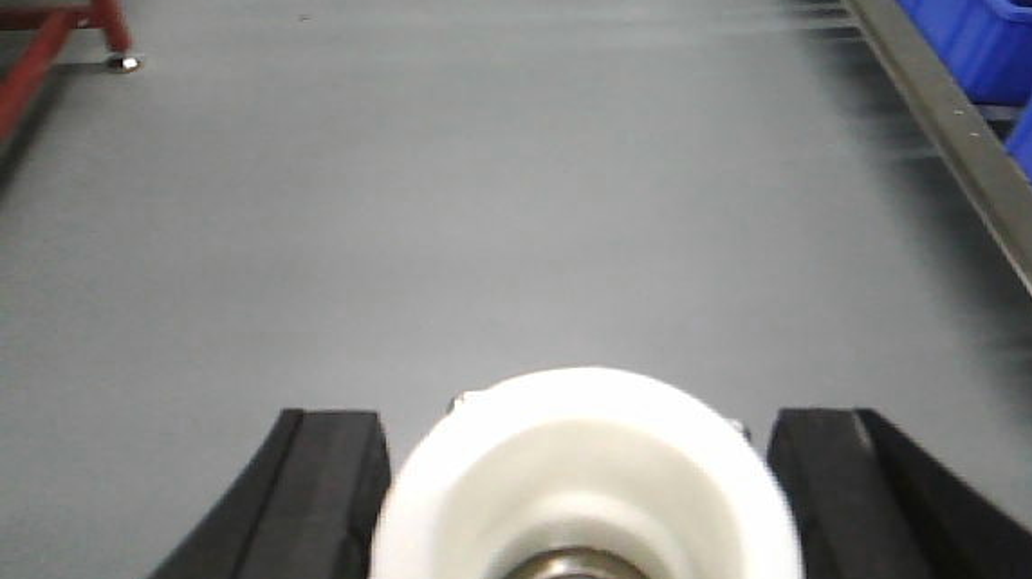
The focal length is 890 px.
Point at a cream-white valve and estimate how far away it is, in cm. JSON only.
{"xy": [587, 534], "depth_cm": 11.7}
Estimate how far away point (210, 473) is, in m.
1.288
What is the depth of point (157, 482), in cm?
127.7
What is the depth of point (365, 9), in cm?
215.9
